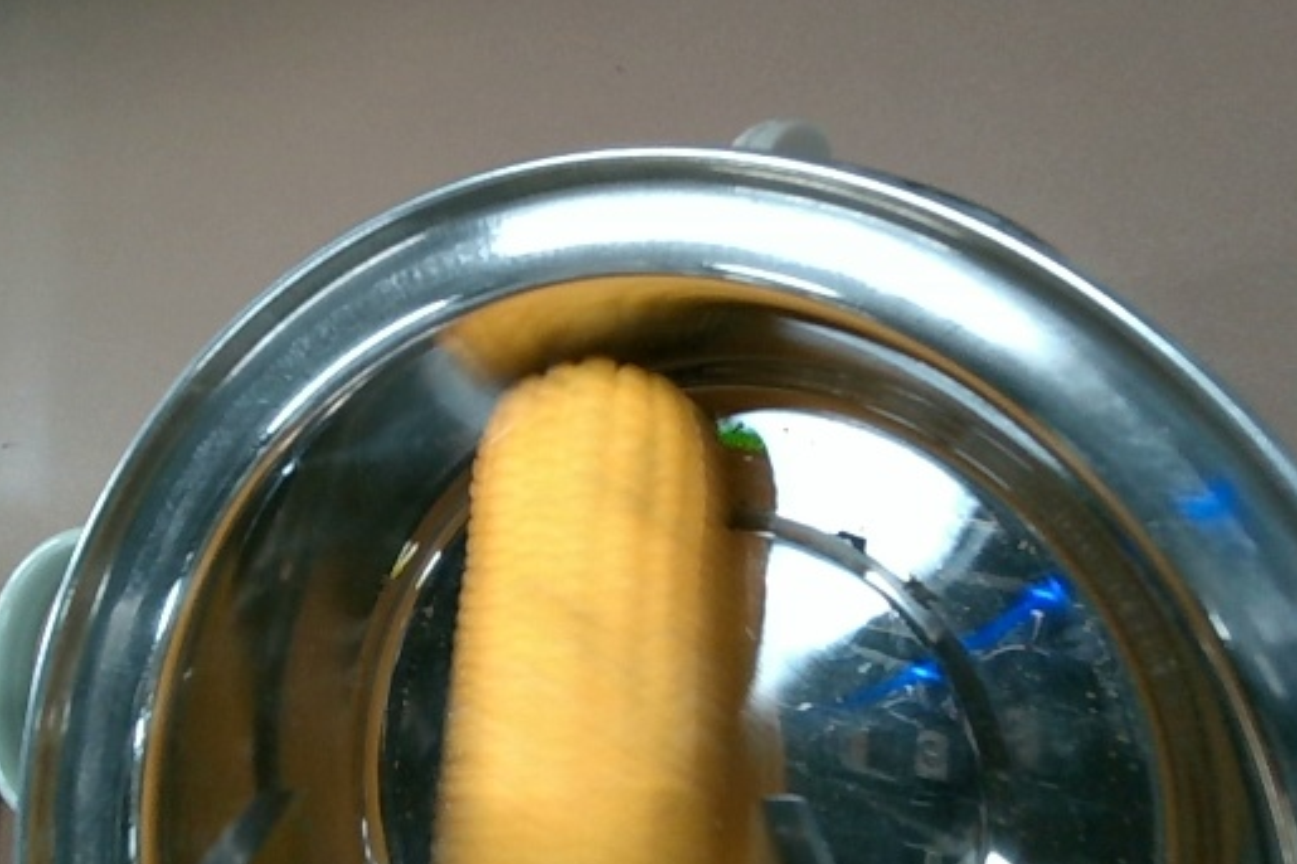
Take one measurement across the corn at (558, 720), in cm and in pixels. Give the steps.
Real size ≈ 6.2 cm
Endpoints: (444, 720), (749, 720)
Size in pixels = 749 − 444 = 305 px
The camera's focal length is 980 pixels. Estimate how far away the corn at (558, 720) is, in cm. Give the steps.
Depth = focal length × real size ÷ size in pixels = 980 × 6.2 ÷ 305 = 19.9 cm
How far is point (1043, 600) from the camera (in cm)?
21.1
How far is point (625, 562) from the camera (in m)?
0.18
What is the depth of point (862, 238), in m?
0.15
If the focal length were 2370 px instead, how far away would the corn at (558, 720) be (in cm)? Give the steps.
Depth = focal length × real size ÷ size in pixels = 2370 × 6.2 ÷ 305 = 48.2 cm
